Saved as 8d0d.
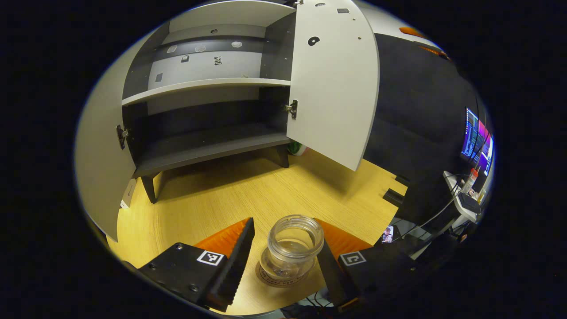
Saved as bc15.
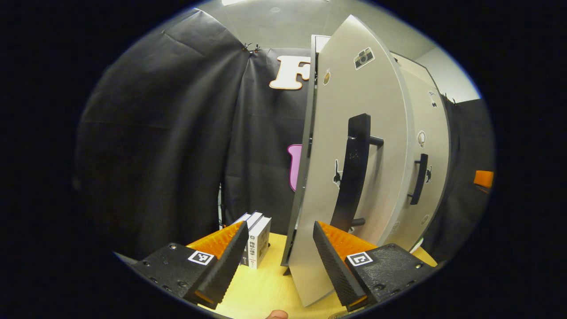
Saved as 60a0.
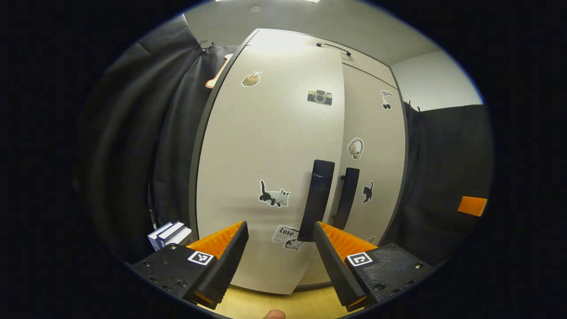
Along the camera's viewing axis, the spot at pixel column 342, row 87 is 22.8 cm out.
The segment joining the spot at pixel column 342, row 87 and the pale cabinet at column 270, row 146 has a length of 19.7 cm.
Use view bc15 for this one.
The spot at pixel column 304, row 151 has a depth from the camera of 31.7 cm.
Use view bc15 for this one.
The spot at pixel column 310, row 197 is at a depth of 28.9 cm.
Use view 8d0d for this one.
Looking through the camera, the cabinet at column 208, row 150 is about 31.3 cm away.
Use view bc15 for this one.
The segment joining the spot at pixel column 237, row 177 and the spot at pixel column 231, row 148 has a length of 16.1 cm.
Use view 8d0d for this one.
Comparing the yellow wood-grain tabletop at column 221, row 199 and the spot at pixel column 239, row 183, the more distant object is the spot at pixel column 239, row 183.
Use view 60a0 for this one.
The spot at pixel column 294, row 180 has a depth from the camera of 22.9 cm.
